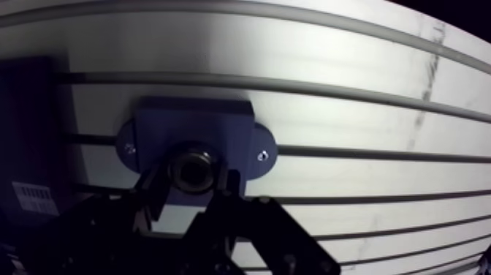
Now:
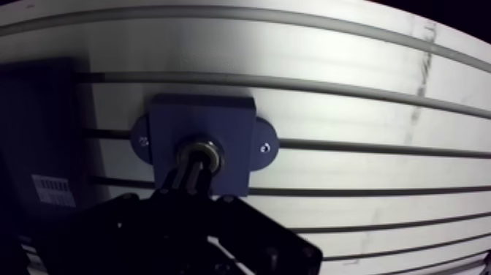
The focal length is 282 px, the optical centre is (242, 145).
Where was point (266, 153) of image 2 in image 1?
[264, 161]
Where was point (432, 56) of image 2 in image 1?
[440, 59]
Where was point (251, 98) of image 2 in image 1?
[248, 102]
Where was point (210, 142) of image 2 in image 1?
[205, 153]
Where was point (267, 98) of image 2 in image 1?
[265, 101]
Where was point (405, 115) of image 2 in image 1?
[408, 119]
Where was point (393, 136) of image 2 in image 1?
[396, 142]
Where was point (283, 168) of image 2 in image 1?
[281, 176]
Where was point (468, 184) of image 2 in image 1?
[467, 189]
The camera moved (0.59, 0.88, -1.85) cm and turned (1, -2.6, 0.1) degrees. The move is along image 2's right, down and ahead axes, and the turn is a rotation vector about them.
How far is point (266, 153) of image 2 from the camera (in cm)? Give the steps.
Same point in image 1: (264, 161)
Lens distortion: small
Without the rotation = (264, 161) rotated by (-1, 2.6, -0.1) degrees = (277, 166)
Parallax in y = 166 - 153 = 13 px
Pixels from centre = 166 - 145 = 21 px
Depth = (focal length × move down - pixels from centre × move ahead) / parallax = (282 × 0.88 - 21 × (-1.85)) / 13 = (248.16 - (-38.85)) / 13 = 287.01 / 13 = 22.1 cm
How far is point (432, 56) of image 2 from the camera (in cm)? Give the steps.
Same point in image 1: (440, 59)
Lens distortion: too large to triangulate
Depth by eye ≈ 19.4 cm
